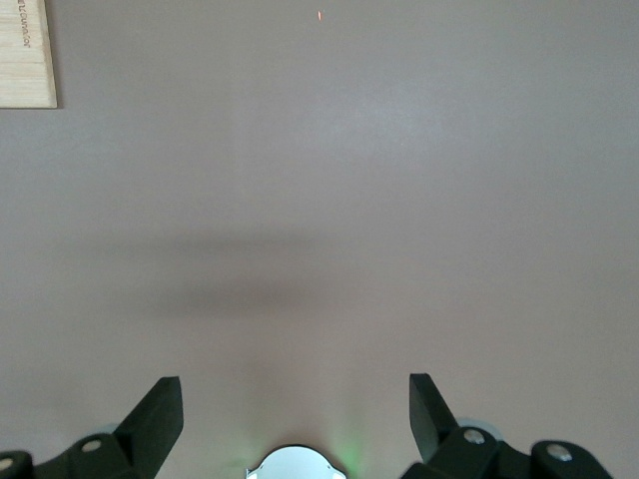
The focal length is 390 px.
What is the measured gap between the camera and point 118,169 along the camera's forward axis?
0.63 meters

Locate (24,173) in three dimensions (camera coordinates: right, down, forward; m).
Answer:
(-0.491, -0.112, 0.631)

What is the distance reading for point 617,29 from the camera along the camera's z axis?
22.96 inches

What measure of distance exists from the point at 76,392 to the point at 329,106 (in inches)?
27.13

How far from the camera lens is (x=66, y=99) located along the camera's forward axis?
608 millimetres

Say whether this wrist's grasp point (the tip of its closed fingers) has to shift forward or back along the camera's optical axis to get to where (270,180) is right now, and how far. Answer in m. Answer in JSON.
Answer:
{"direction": "forward", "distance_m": 0.468}

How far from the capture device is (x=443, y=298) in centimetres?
66.8

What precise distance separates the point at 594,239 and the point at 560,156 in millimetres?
157

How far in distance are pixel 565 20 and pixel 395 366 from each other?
620mm

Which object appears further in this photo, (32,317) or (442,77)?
(32,317)

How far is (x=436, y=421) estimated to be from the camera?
115 mm

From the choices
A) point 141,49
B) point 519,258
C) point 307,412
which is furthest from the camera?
point 307,412

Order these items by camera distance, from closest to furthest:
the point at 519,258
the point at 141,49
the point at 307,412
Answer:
the point at 141,49 → the point at 519,258 → the point at 307,412

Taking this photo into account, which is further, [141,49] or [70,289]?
[70,289]

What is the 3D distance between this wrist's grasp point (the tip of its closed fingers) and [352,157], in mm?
503

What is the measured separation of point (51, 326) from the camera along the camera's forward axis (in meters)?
0.69

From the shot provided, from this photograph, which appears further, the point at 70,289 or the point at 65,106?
the point at 70,289

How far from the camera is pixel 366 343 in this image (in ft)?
2.25

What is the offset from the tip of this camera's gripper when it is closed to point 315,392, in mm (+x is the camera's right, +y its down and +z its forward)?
(-2, 218, 542)

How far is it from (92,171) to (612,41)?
84.5 cm

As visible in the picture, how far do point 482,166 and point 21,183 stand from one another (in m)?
0.76

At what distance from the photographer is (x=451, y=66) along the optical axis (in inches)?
23.44

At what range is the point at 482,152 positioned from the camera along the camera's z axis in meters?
0.62

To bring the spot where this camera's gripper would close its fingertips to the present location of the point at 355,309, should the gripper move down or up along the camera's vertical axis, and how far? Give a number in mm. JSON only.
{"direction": "down", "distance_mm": 60}

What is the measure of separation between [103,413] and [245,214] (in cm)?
47.2

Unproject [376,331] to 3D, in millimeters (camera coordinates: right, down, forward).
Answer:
(97, 160, 682)

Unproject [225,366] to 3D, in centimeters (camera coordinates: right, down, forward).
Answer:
(-17.5, 22.8, 69.7)
